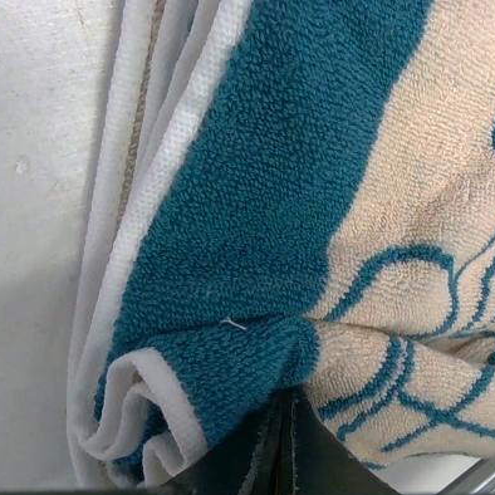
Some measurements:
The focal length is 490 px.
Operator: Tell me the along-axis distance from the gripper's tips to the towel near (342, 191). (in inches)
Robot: Approx. 0.9 inches.
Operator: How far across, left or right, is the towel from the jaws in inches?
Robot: Right: 0.6 inches.
